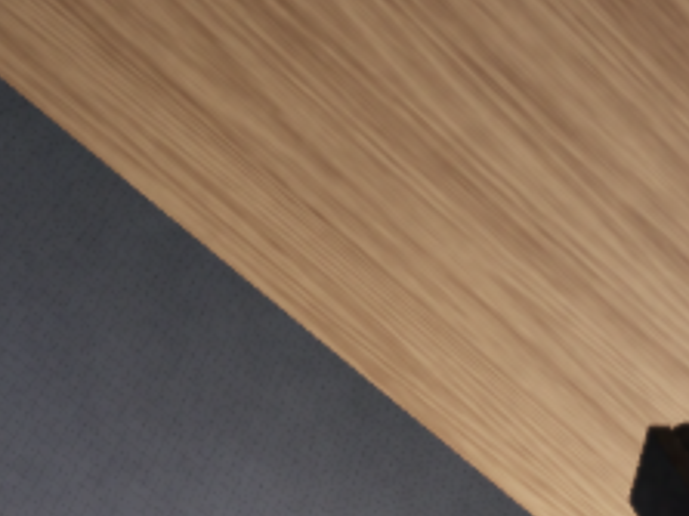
which is nearer, the spot at (143, 208) or the spot at (350, 7) Answer: spot at (350, 7)
Checking: how far is the spot at (650, 273) from my camera right now, in cm? Just the number. Answer: 32.9
Work out how far the spot at (523, 57) is from the camera's viewpoint. In cm, please. Just the number. Answer: 28.7
